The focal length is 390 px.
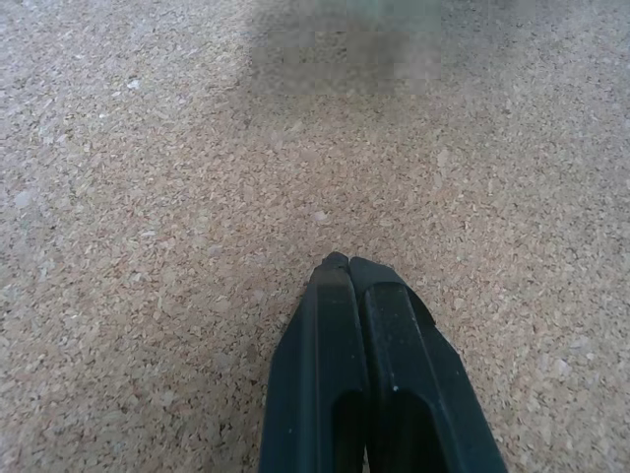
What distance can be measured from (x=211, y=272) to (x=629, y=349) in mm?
113

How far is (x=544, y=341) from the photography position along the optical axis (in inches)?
3.99

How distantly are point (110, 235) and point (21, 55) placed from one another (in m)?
0.095

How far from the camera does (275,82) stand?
14.3cm

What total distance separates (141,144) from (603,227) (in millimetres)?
149

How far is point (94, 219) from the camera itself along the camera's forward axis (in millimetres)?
112

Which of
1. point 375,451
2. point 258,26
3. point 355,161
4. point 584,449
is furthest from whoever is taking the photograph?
point 258,26

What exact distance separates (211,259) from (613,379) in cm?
10.9

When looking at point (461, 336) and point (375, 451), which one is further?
point (461, 336)

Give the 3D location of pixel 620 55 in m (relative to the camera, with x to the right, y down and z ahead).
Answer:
(0.130, -0.078, 0.162)

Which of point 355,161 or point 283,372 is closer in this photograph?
point 283,372

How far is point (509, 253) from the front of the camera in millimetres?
112

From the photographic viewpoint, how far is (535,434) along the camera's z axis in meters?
0.091

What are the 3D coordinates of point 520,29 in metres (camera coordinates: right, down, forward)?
(0.090, -0.092, 0.168)

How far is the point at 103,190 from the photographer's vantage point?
4.64 inches

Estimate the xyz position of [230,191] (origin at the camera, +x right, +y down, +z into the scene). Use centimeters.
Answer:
(-2.5, -1.5, 11.9)

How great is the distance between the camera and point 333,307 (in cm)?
7.2

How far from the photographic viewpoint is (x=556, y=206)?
121mm

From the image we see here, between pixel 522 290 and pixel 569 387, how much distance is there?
0.026m

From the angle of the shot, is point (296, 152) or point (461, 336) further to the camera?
point (296, 152)

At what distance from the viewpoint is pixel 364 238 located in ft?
0.367

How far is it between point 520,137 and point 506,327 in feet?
0.231

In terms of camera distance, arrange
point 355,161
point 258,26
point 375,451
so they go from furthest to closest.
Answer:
point 258,26
point 355,161
point 375,451
